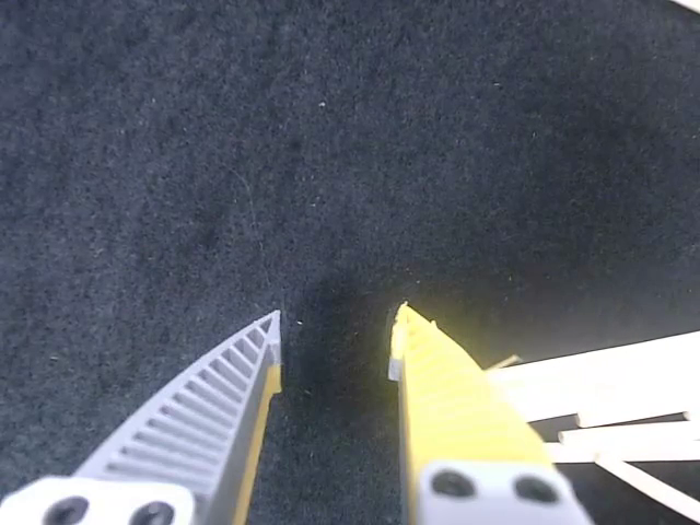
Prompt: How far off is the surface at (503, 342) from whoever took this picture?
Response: 14.6cm

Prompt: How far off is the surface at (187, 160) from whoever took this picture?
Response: 13.9cm

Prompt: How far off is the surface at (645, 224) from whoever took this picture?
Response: 14.9cm

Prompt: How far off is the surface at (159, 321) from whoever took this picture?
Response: 14.0cm

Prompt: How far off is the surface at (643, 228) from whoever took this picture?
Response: 14.9cm

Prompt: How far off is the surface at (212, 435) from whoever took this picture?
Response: 8.6cm

